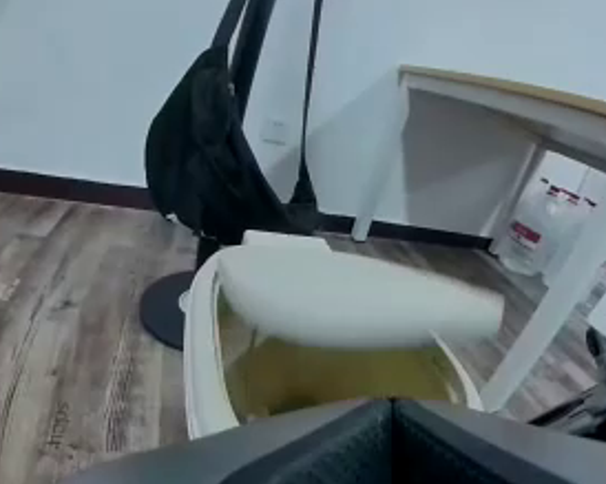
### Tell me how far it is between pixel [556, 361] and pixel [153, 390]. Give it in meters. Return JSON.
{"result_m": 1.260}

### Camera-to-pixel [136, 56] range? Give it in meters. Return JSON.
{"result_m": 1.010}

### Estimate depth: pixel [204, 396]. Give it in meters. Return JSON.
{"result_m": 0.200}

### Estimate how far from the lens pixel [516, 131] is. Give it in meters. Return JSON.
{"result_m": 1.452}

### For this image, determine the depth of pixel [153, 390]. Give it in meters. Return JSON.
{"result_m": 0.634}

